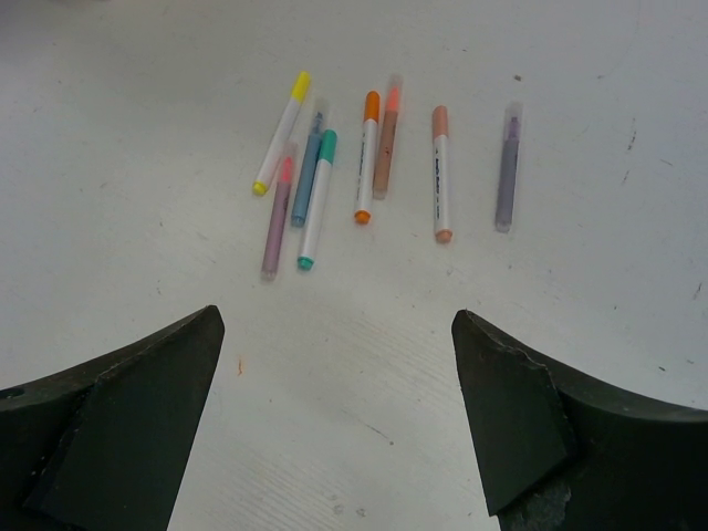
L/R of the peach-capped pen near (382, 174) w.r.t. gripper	right
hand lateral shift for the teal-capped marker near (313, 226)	1.1 in to the left
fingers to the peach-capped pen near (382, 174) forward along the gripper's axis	8.0 in
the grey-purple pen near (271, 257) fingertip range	7.7 in
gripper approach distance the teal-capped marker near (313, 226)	6.3 in
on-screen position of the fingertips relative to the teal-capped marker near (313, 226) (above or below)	below
